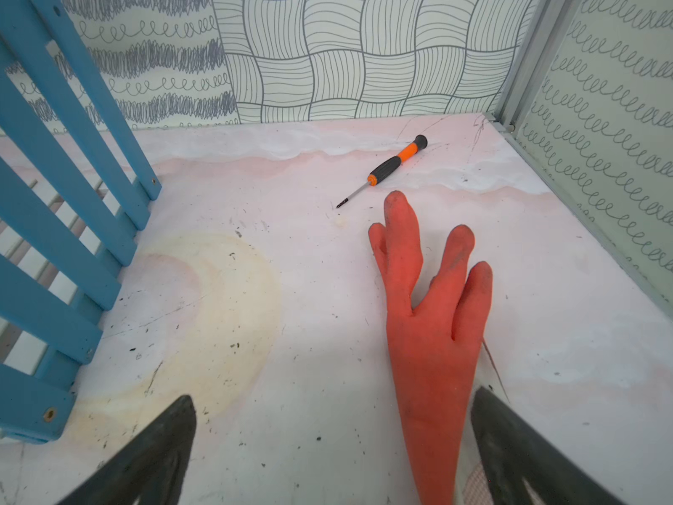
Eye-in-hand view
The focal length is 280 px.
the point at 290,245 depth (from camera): 24.0 centimeters
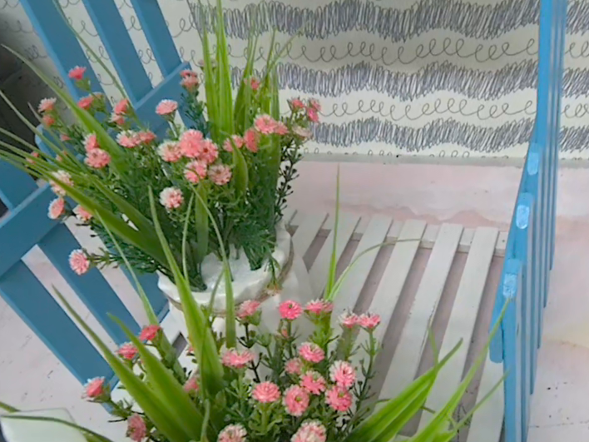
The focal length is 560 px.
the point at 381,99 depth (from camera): 58.2 centimeters
